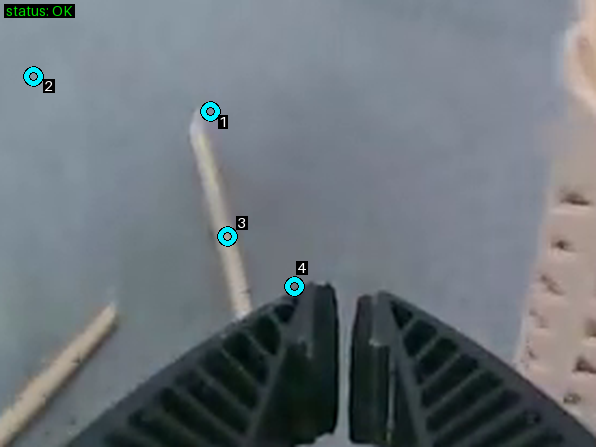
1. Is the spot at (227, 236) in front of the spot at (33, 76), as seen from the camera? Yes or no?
Yes
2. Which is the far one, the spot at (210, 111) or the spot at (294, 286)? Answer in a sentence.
Between the spot at (210, 111) and the spot at (294, 286), the greater distance from the camera belongs to the spot at (210, 111).
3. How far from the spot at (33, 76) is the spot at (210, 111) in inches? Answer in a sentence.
The real-world distance between the spot at (210, 111) and the spot at (33, 76) is approximately 2.9 inches.
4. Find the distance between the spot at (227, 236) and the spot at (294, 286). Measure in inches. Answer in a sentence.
The distance separating the spot at (227, 236) and the spot at (294, 286) is roughly 1.3 inches.
